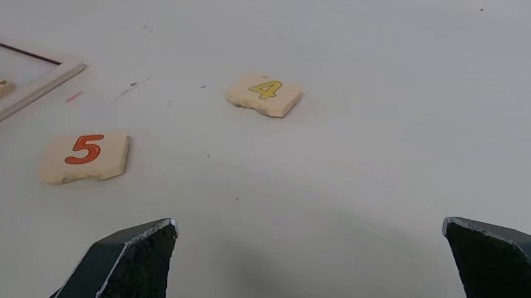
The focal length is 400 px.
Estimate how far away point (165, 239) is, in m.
0.094
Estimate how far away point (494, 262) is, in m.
0.079
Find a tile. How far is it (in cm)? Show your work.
Position in the image: (271, 96)
Endpoints: (232, 86), (295, 103)
Apparent size = sqrt((295 - 232)^2 + (103 - 86)^2) = 65 px
True size ≈ 3.7 cm
Depth = focal length * true size / apparent size = 400 * 3.7 / 65 = 22.8 cm
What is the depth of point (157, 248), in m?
0.089
